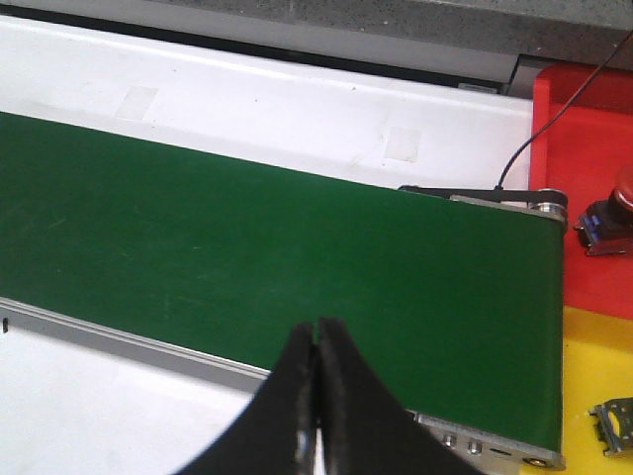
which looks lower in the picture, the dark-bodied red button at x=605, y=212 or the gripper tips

The gripper tips are lower in the picture.

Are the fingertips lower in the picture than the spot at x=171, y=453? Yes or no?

No.

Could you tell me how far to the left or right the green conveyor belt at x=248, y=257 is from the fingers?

About 4.8 centimeters left, I think.

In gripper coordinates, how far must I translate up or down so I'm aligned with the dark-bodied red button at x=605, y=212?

Move 4.8 centimeters down.

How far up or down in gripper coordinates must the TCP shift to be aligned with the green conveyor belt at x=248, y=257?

Shift 6.3 centimeters down.

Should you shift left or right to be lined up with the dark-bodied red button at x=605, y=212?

Right!

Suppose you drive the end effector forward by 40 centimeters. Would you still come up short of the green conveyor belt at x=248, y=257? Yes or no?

no

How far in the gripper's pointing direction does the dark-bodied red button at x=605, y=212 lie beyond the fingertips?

It's 25.0 centimeters.

